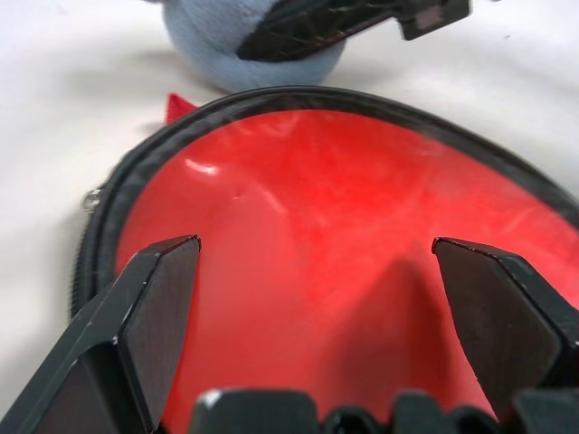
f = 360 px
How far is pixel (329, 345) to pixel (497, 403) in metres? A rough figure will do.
~0.04 m

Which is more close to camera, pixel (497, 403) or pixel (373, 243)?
It looks like pixel (497, 403) is nearer.

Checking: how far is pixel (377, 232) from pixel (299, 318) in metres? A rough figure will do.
They're about 0.04 m apart.

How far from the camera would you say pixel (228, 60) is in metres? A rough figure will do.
The depth is 0.17 m.

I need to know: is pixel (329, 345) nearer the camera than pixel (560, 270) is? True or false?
true

